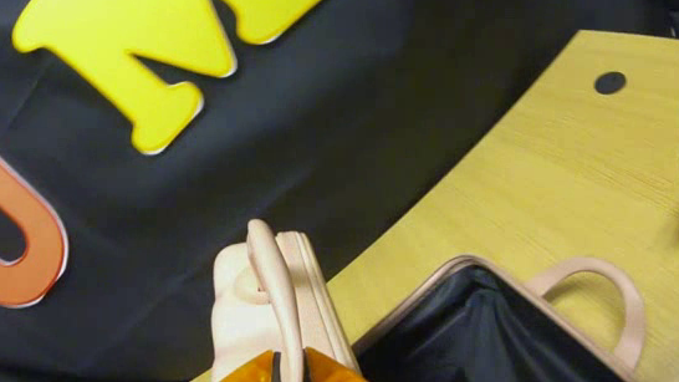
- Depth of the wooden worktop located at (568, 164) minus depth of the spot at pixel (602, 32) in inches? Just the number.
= -3.2
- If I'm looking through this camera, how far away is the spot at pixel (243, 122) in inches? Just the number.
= 19.0
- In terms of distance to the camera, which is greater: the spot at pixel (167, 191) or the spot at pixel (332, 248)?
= spot at pixel (332, 248)
